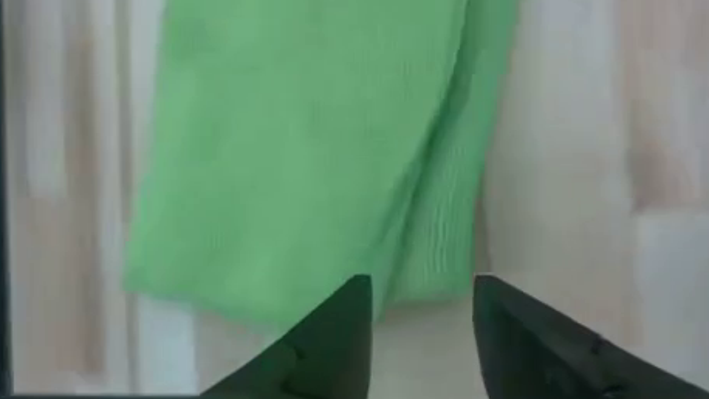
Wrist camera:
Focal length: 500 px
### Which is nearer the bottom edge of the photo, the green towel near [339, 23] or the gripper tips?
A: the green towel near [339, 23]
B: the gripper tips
B: the gripper tips

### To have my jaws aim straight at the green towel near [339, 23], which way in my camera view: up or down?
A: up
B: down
A: up

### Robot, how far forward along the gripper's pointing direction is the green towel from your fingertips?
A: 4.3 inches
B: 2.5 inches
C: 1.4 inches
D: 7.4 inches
A: 4.3 inches

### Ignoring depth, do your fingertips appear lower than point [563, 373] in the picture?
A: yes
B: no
B: no

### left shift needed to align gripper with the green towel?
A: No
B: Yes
B: Yes

